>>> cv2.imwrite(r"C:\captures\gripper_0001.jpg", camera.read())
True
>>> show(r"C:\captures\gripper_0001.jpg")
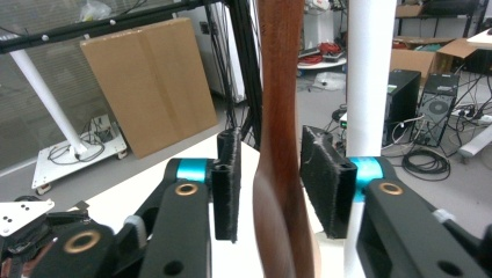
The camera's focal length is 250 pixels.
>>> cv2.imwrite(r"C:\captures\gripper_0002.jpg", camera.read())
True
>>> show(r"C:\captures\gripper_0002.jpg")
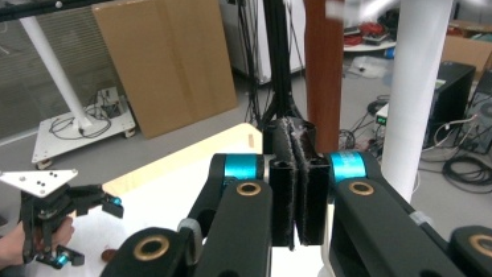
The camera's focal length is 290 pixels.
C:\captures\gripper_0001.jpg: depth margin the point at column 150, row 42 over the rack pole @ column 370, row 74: 158 centimeters
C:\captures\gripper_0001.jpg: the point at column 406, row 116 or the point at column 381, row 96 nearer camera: the point at column 381, row 96
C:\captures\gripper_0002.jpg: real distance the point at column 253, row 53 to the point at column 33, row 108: 192 centimeters
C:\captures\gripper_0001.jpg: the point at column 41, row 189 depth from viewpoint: 180 centimeters
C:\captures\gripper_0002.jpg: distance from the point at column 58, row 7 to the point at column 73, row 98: 123 centimeters
